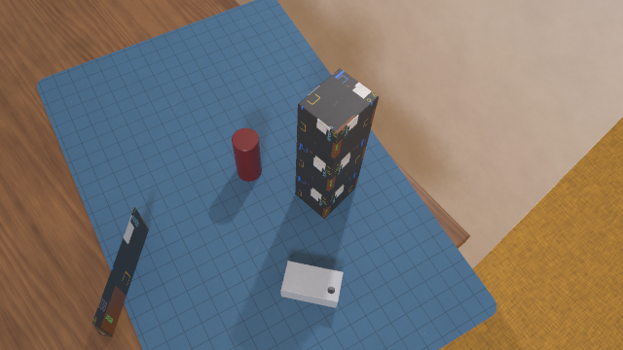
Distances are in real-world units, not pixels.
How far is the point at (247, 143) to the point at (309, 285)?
Around 187 mm.
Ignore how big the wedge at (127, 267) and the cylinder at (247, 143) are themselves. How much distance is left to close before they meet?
Around 135 mm.
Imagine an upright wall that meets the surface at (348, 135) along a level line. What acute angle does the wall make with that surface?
Around 0 degrees.
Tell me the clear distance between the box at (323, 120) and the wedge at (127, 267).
Around 194 mm.
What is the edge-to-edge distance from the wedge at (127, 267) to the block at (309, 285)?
Around 184 mm.
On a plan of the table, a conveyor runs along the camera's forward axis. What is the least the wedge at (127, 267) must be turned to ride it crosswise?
Around 80 degrees.
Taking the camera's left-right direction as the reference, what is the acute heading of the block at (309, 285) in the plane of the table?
Around 11 degrees.
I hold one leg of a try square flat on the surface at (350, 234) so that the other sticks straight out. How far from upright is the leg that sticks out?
Around 0 degrees.
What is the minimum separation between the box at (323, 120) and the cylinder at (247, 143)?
Around 55 mm.
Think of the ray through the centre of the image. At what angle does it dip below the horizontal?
Around 62 degrees.
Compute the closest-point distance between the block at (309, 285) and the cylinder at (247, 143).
Around 131 mm.
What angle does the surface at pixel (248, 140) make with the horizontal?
Around 0 degrees.
